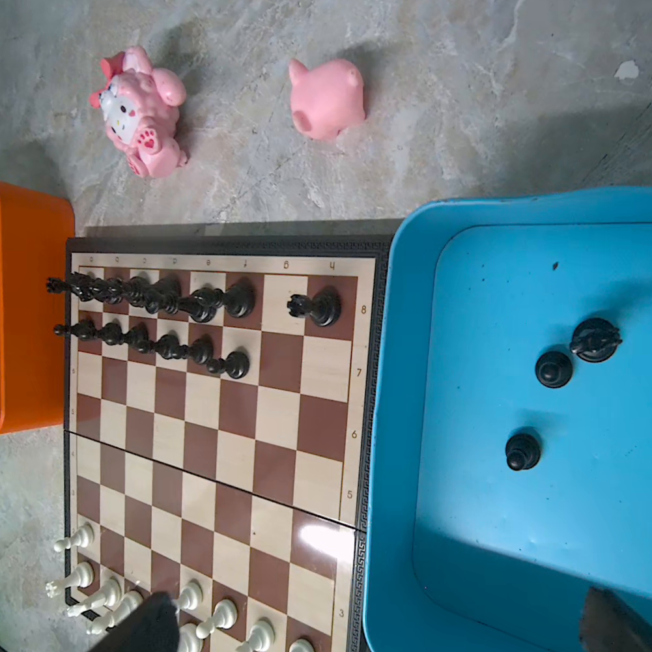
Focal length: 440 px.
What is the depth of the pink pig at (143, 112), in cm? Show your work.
Physical size ≈ 5.7 cm
Opposite edges: (106, 132), (185, 91)
Apparent size = √((185 - 106)² + (132 - 91)²) = 89 px
Depth = focal length · physical size / apparent size = 440 · 5.7 / 89 = 28.2 cm
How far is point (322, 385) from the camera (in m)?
0.242
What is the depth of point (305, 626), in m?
0.254
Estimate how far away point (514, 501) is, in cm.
21.0
